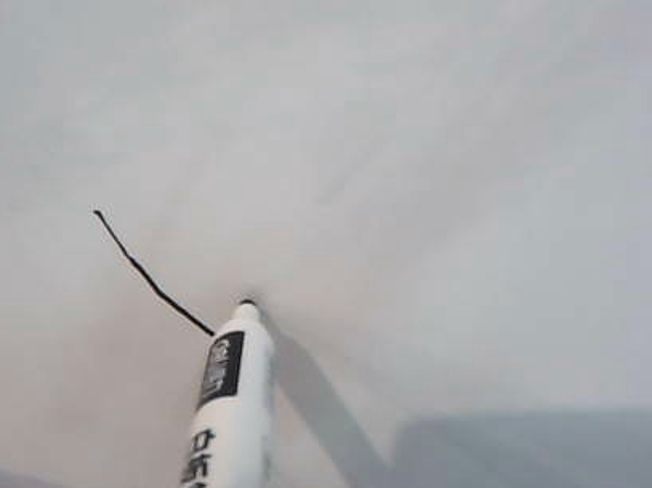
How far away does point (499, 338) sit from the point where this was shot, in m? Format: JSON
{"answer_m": 0.165}
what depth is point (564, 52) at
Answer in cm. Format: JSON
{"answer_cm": 12.2}
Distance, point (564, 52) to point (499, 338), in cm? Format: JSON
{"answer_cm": 6.8}
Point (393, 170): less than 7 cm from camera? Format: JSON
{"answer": false}
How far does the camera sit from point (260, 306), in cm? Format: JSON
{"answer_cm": 19.4}
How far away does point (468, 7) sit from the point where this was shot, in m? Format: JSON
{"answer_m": 0.124}
